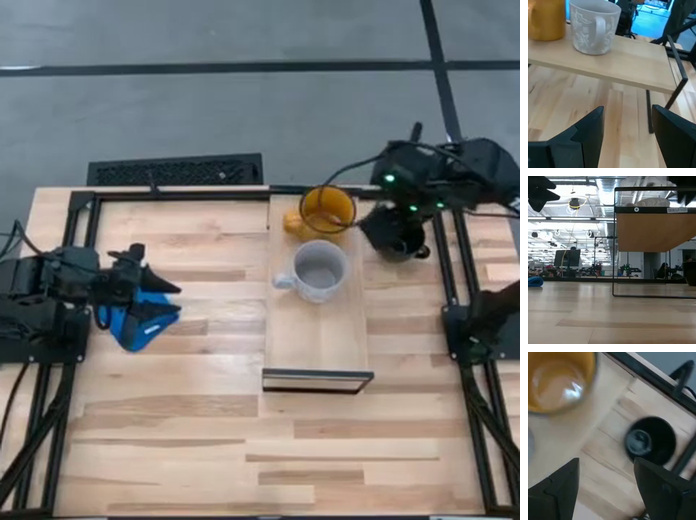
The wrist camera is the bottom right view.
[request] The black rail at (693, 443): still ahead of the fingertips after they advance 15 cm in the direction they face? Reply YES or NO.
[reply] YES.
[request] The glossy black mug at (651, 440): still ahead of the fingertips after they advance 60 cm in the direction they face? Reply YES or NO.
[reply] NO.
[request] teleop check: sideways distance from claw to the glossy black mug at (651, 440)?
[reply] Right: 5.5 in.
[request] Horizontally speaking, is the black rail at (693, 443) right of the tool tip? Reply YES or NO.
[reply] YES.
